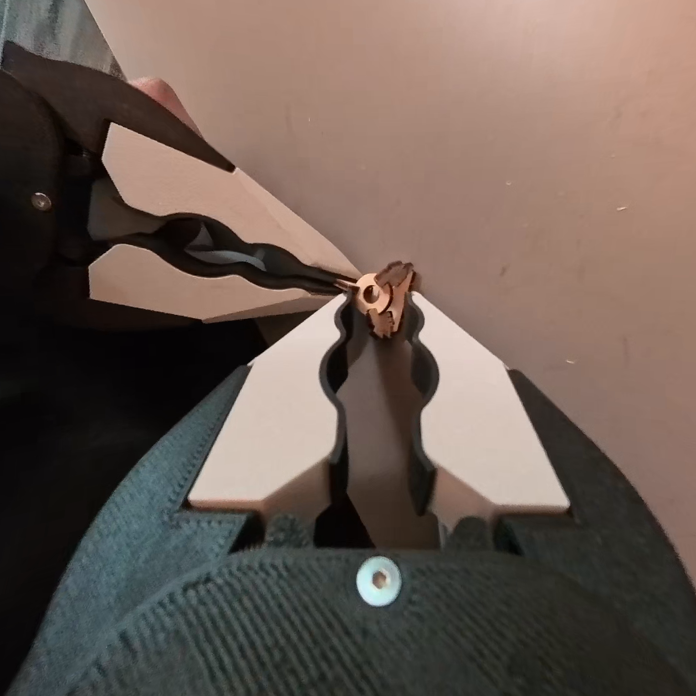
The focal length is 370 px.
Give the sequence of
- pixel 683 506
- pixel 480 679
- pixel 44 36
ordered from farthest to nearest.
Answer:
pixel 44 36 → pixel 683 506 → pixel 480 679

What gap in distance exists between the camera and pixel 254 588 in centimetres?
5.2

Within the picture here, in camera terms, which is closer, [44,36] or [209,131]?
[209,131]

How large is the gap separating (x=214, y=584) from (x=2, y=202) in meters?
0.15

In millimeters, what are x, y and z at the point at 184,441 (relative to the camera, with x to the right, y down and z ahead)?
(-32, 18, 79)

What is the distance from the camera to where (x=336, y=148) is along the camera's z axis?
164mm

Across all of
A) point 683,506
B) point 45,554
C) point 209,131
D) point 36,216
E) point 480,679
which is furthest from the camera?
point 209,131

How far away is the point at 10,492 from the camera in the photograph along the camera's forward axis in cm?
16.0

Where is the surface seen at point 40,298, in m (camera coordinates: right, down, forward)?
(-0.113, -0.019, 0.147)

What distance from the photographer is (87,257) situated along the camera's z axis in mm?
146

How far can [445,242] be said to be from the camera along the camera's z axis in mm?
140

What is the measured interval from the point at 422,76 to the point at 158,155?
0.10 meters

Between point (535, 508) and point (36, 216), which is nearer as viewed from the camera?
point (535, 508)

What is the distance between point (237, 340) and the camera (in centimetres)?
22.2

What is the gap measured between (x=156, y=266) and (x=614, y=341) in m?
0.16

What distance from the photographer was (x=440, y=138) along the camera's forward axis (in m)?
0.13

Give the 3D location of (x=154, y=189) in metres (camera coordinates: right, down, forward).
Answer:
(-0.068, -0.057, 0.134)

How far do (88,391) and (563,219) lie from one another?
0.21 m

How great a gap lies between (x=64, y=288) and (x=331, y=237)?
106 mm

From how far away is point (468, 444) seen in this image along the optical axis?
2.87 inches

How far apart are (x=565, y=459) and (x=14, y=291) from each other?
7.30 inches

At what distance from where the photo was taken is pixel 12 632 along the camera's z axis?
153 millimetres

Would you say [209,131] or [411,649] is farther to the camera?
[209,131]
